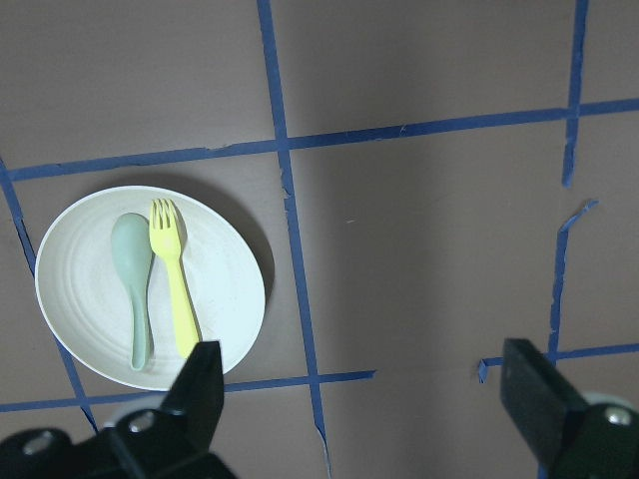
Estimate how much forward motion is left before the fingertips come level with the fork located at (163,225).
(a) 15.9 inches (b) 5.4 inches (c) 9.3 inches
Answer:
(c)
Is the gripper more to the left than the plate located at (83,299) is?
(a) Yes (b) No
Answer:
(b)
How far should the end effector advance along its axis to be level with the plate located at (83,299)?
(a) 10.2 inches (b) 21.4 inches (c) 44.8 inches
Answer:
(a)
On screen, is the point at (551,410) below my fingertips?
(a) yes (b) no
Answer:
(a)
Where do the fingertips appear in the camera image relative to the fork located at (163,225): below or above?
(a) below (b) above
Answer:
(a)
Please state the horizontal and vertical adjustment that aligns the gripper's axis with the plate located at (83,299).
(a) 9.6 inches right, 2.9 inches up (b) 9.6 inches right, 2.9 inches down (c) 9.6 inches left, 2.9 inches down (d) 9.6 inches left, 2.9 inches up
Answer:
(c)
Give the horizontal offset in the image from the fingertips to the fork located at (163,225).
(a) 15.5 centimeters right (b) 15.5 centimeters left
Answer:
(b)
